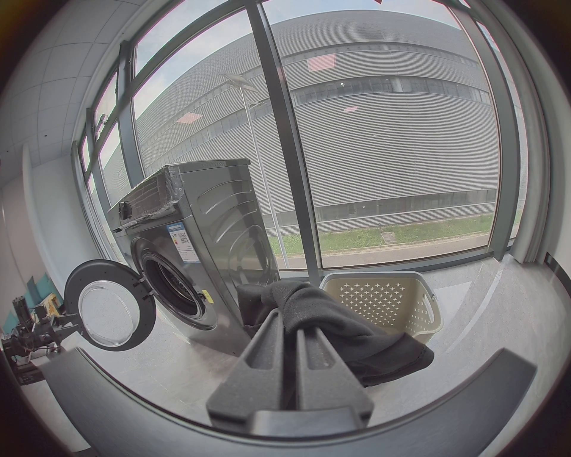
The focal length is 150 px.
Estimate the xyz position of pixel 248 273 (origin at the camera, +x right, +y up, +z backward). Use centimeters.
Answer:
(-13.4, -16.1, -52.4)

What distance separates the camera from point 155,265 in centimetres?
54.2

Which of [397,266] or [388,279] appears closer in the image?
[388,279]

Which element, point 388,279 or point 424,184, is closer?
point 388,279

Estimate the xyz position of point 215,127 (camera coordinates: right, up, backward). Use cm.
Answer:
(-45.6, 64.5, -83.1)

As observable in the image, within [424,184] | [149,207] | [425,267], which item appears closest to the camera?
[149,207]

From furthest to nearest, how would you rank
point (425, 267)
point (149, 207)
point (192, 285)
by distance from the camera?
point (425, 267) > point (192, 285) > point (149, 207)

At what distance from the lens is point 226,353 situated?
0.614 metres

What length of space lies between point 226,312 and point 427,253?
4.001ft

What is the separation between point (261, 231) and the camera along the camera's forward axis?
662 millimetres

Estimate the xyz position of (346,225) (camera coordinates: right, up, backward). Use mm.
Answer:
(363, 12, -897)

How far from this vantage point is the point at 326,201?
2.854ft

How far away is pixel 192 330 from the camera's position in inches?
23.61

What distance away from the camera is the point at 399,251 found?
870 mm

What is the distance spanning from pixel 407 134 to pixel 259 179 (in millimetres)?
862

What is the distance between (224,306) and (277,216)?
2.125 ft

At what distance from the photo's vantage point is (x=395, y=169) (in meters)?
0.688

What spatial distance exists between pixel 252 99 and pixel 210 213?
30.09 inches

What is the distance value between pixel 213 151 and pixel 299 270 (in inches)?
39.87

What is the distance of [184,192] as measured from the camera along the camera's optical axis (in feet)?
1.005

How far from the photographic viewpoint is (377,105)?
1.885ft

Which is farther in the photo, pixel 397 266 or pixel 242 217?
pixel 397 266

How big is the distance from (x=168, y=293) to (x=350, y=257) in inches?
41.66
